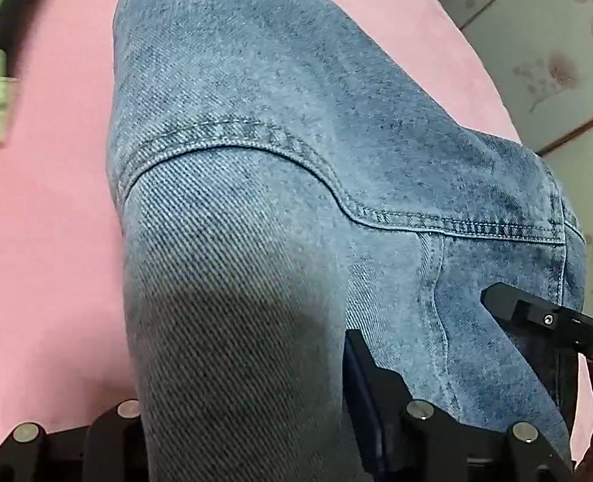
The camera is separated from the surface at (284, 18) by 0.141 m.
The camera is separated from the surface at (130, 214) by 0.084 m.
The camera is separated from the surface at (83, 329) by 0.187 m.
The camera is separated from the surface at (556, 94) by 1.036 m.
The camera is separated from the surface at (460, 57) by 0.639 m.
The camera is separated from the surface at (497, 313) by 0.175 m.
